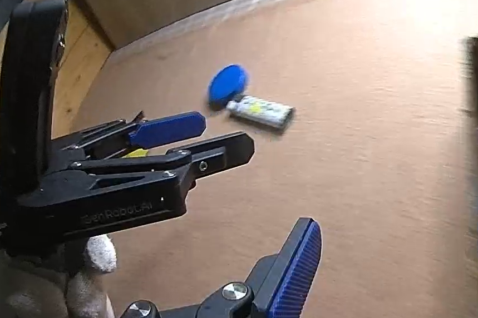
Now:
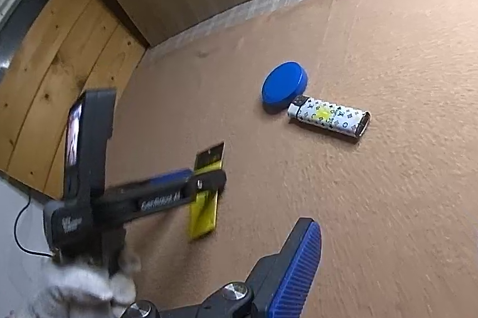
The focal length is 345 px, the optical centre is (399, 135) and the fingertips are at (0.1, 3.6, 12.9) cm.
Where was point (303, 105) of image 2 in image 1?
[240, 101]
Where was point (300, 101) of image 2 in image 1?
[239, 98]
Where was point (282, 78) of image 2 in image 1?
[227, 79]
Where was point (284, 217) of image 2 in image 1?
[215, 197]
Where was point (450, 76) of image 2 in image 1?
[366, 77]
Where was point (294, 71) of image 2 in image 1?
[237, 73]
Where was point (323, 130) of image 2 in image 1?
[255, 123]
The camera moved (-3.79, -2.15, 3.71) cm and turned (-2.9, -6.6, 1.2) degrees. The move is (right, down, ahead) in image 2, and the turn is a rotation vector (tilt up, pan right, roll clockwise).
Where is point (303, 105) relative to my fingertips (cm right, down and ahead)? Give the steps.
Match in image 1: (240, 101)
Lens distortion: too large to triangulate
Estimated depth: about 30.0 cm
Right of the camera: about -8.6 cm
Down from the camera: about -2.7 cm
From the fingertips = (right, down, depth) - fingertips = (-8.6, -2.7, 30.0) - (0.1, 3.6, 12.9) = (-8.7, -6.3, 17.1) cm
Between the fingers? no
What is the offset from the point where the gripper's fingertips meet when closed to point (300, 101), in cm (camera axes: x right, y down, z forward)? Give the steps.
Match in image 1: (239, 98)
Lens distortion: too large to triangulate
Estimated depth: about 30.4 cm
Right of the camera: about -9.0 cm
Down from the camera: about -3.1 cm
From the fingertips = (right, down, depth) - fingertips = (-9.0, -3.1, 30.4) - (0.1, 3.6, 12.9) = (-9.1, -6.7, 17.5) cm
Between the fingers? no
